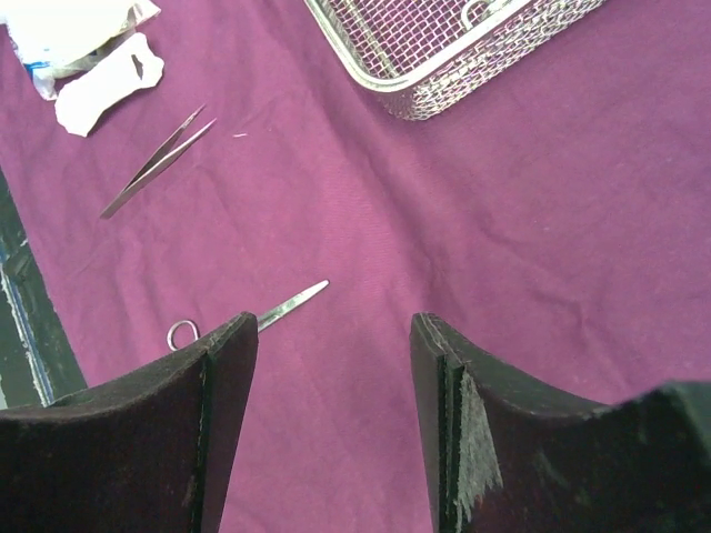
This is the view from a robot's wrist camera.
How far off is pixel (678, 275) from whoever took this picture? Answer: roughly 22.2 centimeters
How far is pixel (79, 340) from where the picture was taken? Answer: roughly 36.8 centimeters
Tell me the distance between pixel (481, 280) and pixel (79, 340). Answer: roughly 33.3 centimeters
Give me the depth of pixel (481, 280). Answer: roughly 25.4 centimeters
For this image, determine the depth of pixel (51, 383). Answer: roughly 38.2 centimeters
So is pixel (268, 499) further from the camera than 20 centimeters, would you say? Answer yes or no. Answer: yes
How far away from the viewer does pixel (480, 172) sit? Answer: roughly 26.0 centimeters
